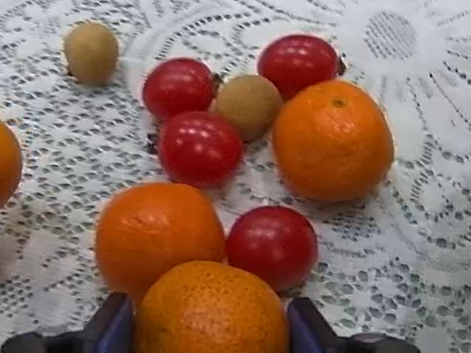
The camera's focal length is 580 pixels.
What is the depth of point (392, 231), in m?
0.216
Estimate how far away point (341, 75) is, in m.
0.248
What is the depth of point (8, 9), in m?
0.303
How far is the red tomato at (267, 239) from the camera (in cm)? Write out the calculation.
Real size ≈ 3.0 cm
Opposite edges: (235, 222), (313, 265)
Size in pixels = √((313 − 235)² + (265 − 222)²) = 89 px
Distance = focal length × real size ÷ size in pixels = 580 × 3.0 ÷ 89 = 19.6 cm
